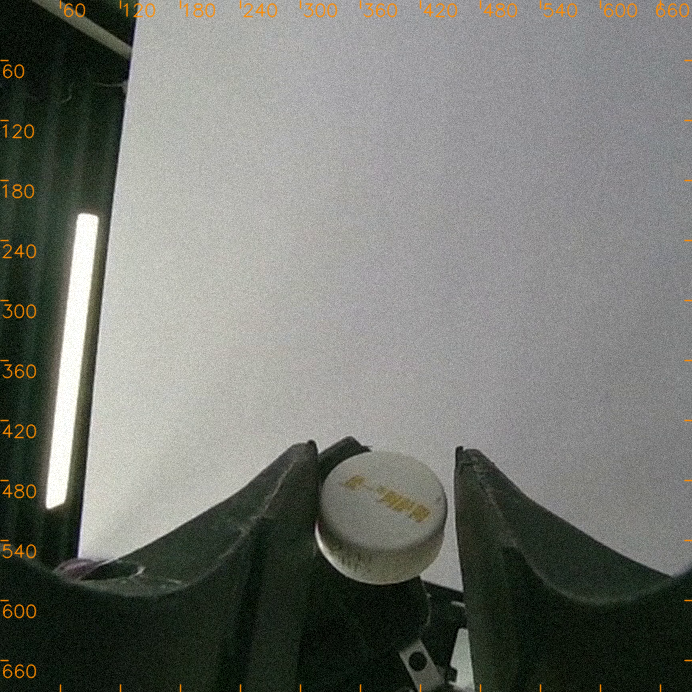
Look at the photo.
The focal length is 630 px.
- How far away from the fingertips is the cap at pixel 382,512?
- 1.4 centimetres.
